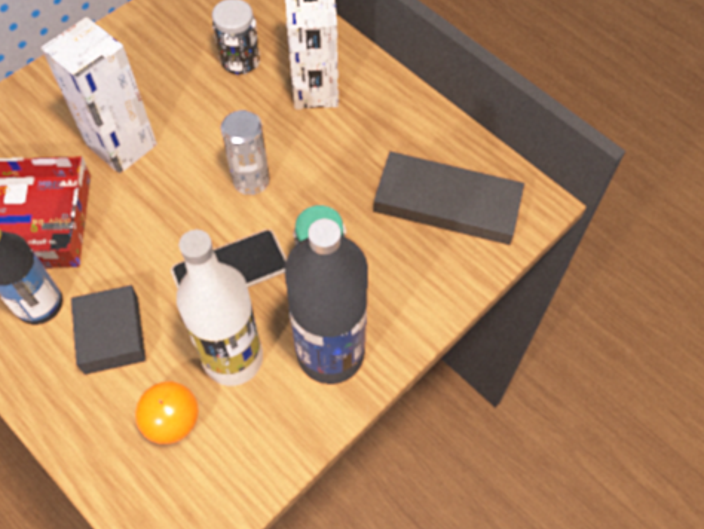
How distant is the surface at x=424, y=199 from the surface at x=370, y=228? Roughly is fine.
My estimate is 8 cm.

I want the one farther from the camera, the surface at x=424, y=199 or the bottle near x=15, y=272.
The surface at x=424, y=199 is farther.

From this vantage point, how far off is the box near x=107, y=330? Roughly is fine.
Around 105 cm.

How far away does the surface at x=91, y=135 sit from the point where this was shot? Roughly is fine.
Around 116 cm.

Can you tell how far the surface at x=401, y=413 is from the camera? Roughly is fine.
Around 198 cm.

